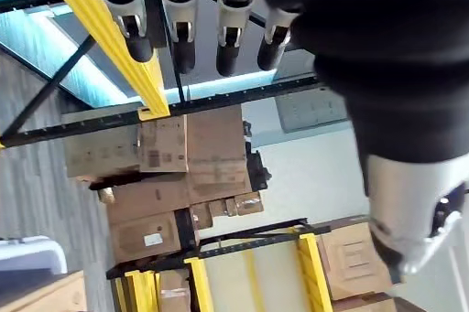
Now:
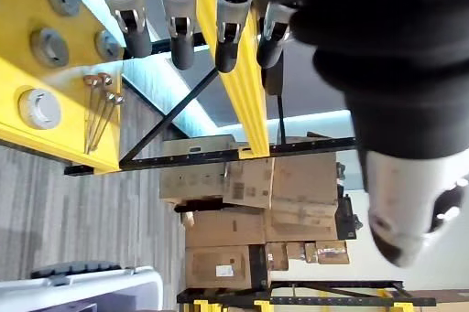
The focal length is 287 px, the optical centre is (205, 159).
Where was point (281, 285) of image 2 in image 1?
[209, 242]
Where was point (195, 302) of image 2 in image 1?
[126, 274]
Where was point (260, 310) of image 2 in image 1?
[190, 267]
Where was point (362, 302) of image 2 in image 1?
[275, 240]
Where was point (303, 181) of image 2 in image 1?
[215, 140]
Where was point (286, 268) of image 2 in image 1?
[211, 225]
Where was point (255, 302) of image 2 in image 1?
[184, 261]
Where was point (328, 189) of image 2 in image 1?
[237, 146]
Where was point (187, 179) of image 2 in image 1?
[97, 153]
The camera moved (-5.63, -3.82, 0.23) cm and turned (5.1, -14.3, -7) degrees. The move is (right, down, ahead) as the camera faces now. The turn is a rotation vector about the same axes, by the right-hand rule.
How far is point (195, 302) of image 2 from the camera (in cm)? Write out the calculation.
Same point in image 1: (126, 274)
Lens distortion: small
With the camera's turn undone = (126, 274) rotated by (-5.1, 14.3, 7) degrees = (183, 293)
Parallax in x = 183 - 195 = -12 px
Pixels from centre = 183 - 205 = -22 px
Depth = (focal length · move right - pixels from centre · move ahead) / parallax = (287 · (-5.63) - (-22) · 0.23) / (-12) = (-1615.81 - (-5.06)) / (-12) = -1610.75 / (-12) = 134.2 cm
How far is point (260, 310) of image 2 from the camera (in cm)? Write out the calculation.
Same point in image 1: (190, 267)
Lens distortion: small
With the camera's turn undone = (190, 267) rotated by (-5.1, 14.3, 7) degrees = (248, 301)
Parallax in x = 248 - 260 = -12 px
Pixels from centre = 248 - 205 = 43 px
Depth = (focal length · move right - pixels from centre · move ahead) / parallax = (287 · (-5.63) - 43 · 0.23) / (-12) = (-1615.81 - 9.89) / (-12) = -1625.7 / (-12) = 135.5 cm
